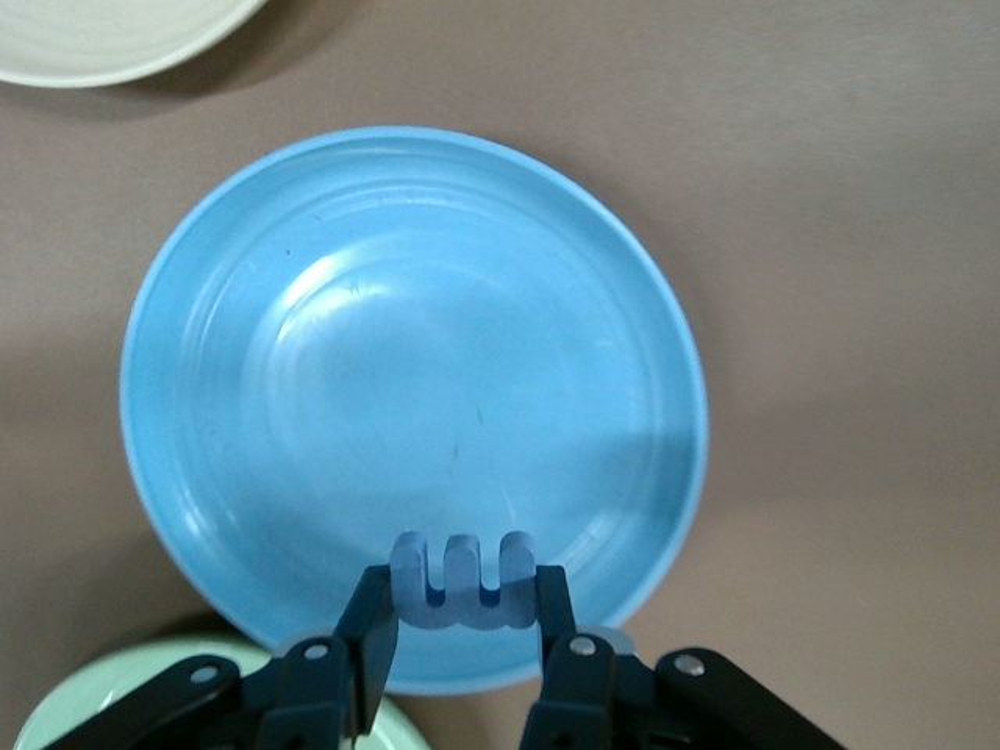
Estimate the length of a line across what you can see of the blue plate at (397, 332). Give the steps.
True size: about 19.2 cm
Edges: (120, 401), (697, 361)
Size in the image = sqrt((697 - 120)^2 + (401 - 361)^2) = 578 px
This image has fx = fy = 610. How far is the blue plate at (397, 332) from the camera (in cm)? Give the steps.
Distance = focal length * true size / size in the image = 610 * 19.2 / 578 = 20.3 cm
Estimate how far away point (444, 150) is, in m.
0.183
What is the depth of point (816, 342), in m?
0.212
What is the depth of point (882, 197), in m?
0.199
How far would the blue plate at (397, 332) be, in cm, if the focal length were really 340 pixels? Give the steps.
Distance = focal length * true size / size in the image = 340 * 19.2 / 578 = 11.3 cm
